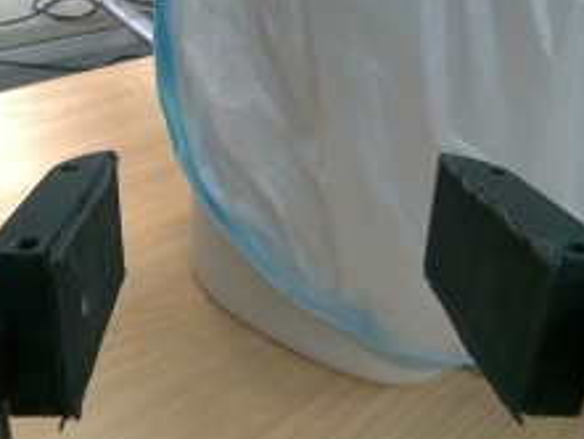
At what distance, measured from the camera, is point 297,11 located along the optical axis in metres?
0.199

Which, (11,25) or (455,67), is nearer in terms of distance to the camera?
(455,67)

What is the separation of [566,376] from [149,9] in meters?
2.206

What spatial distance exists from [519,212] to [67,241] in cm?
6.6

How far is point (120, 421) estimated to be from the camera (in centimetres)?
28.4

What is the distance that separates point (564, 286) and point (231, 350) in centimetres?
26.8

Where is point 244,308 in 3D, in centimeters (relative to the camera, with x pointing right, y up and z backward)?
(-2.8, -5.1, -33.2)

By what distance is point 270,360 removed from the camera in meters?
0.329

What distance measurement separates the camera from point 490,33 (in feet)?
0.581

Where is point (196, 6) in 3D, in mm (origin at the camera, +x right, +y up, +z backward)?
(-36, 79, -209)

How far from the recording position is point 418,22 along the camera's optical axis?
18.1 cm

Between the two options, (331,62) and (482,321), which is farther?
(331,62)

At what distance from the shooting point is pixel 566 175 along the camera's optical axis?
0.197 meters

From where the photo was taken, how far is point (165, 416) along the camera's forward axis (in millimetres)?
291

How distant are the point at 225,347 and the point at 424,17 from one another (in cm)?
21.7

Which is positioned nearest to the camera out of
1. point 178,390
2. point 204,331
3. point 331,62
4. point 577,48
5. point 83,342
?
point 83,342

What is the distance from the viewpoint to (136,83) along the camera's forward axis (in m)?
0.522

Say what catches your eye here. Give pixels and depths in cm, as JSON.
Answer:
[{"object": "white bag", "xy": [474, 85], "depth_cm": 18.5}]
